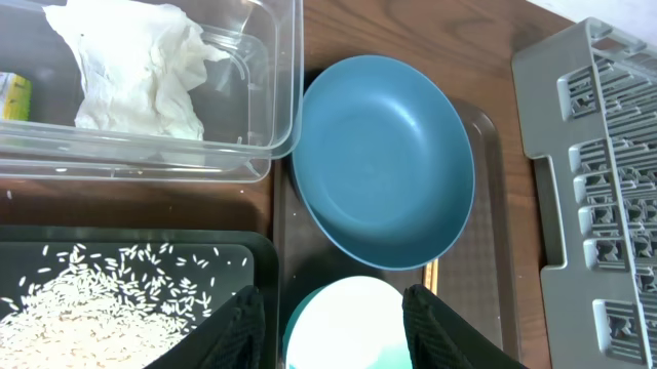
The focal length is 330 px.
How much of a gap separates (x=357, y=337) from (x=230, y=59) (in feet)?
0.92

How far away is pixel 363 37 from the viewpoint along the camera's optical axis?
1.243 feet

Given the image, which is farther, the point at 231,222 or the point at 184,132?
the point at 231,222

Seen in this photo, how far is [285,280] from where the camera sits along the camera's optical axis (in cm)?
29.3

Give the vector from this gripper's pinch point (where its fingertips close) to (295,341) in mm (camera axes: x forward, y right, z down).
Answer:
(157, -26, 86)

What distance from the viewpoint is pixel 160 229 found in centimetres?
24.0

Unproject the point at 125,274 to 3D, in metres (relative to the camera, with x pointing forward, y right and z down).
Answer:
(0.240, -0.149, 0.065)

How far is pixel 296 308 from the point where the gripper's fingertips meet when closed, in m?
0.21

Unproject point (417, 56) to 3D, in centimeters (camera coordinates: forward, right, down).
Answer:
(41.2, 10.7, -15.9)

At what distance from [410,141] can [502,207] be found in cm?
15.5

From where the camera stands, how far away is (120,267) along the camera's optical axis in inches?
9.45

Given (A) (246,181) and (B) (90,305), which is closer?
(B) (90,305)

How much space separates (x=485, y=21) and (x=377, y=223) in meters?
0.36

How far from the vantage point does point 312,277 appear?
304 mm

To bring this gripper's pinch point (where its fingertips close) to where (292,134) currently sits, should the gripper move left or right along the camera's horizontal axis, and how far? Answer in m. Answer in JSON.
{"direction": "left", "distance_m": 0.023}

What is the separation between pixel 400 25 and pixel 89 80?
1.097ft

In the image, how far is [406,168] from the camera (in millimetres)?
367

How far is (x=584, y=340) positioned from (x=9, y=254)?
56.5cm

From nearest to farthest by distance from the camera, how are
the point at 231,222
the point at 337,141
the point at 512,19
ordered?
1. the point at 231,222
2. the point at 337,141
3. the point at 512,19

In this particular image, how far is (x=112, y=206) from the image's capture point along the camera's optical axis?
24.5 centimetres

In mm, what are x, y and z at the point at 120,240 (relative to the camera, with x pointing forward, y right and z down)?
(239, -152, 40)

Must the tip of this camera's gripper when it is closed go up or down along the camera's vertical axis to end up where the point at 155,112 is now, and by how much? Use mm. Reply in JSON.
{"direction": "up", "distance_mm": 86}

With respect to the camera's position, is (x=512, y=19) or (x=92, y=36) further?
(x=512, y=19)

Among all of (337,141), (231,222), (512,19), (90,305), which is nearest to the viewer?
(90,305)

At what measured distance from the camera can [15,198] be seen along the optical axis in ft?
0.73

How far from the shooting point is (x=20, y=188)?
0.22 m

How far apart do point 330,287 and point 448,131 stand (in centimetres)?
21.0
